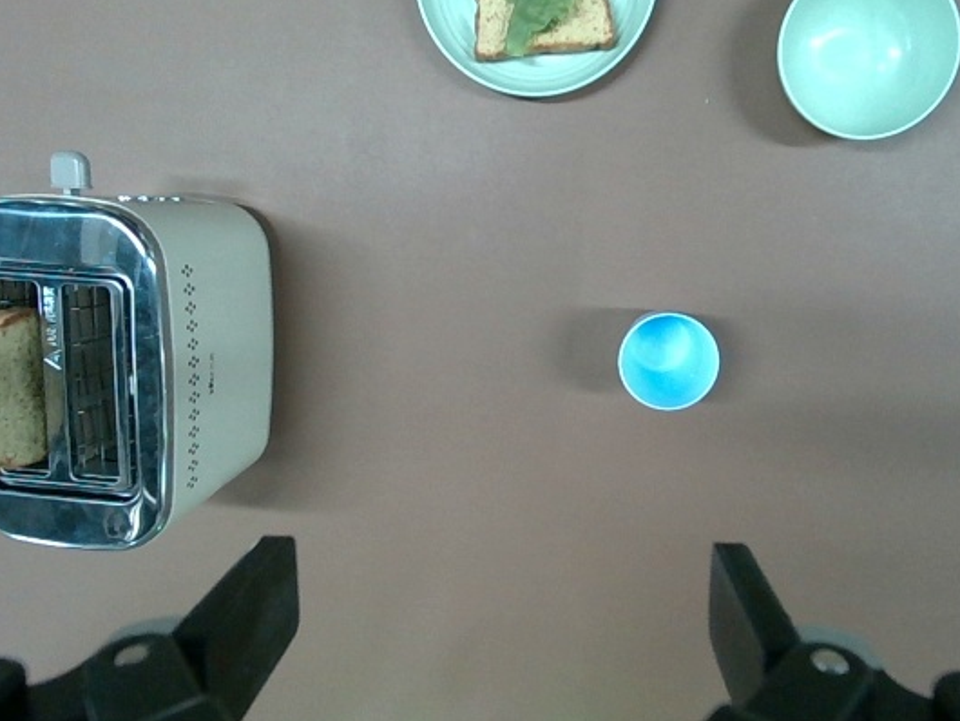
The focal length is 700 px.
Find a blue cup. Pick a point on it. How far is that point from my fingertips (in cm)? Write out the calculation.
Where the fingertips would meet: at (505, 581), depth ≈ 16.4 cm
Blue cup: at (671, 357), depth ≈ 61.5 cm
Ahead = object depth - fingertip depth = 61.5 - 16.4 = 45.1 cm
Right of the fingertips ≈ 11.7 cm
Down from the fingertips ≈ -2.6 cm
Distance = √(ahead² + right² + down²) = √(45.1² + 11.7² + (-2.6)²) = 46.7 cm
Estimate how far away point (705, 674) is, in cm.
67.4
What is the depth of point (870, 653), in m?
0.659
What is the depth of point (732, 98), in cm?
58.8
